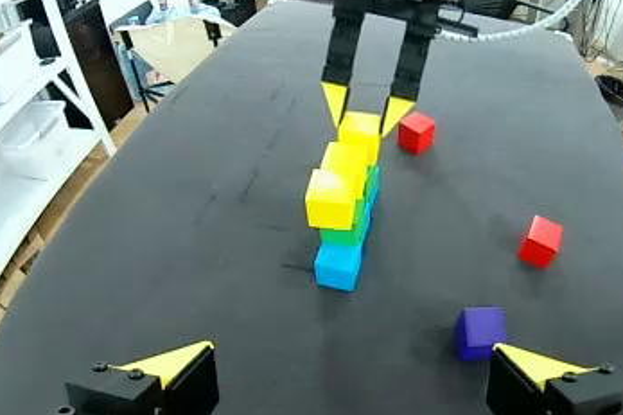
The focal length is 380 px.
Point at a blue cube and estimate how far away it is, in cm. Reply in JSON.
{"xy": [340, 261], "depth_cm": 28.6}
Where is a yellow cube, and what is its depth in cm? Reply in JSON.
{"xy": [327, 193], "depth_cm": 25.2}
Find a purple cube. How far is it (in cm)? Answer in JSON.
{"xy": [480, 329], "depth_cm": 24.7}
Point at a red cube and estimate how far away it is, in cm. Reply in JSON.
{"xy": [539, 248], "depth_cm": 29.8}
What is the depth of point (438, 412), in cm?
23.6
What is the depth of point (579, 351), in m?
0.26
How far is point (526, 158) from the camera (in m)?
0.41
